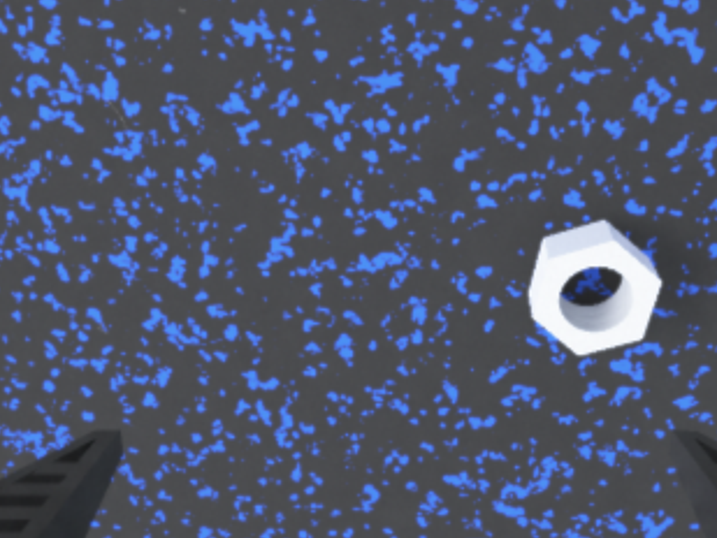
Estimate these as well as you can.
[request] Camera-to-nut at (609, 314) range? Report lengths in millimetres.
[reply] 224 millimetres
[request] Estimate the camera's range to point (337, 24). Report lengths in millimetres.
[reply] 210 millimetres
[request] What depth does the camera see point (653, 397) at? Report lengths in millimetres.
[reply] 242 millimetres
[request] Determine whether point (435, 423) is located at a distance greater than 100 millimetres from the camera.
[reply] yes
